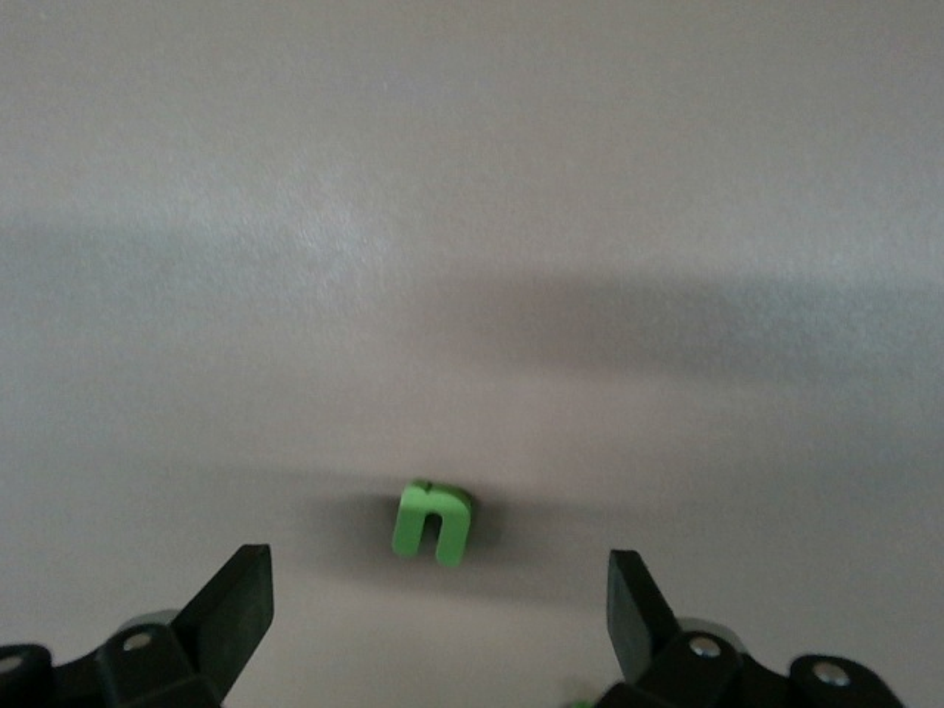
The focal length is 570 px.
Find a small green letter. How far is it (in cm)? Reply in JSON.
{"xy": [424, 497], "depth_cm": 18.4}
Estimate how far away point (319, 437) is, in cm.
19.0
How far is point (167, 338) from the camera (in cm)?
18.7
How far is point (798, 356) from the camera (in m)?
0.18
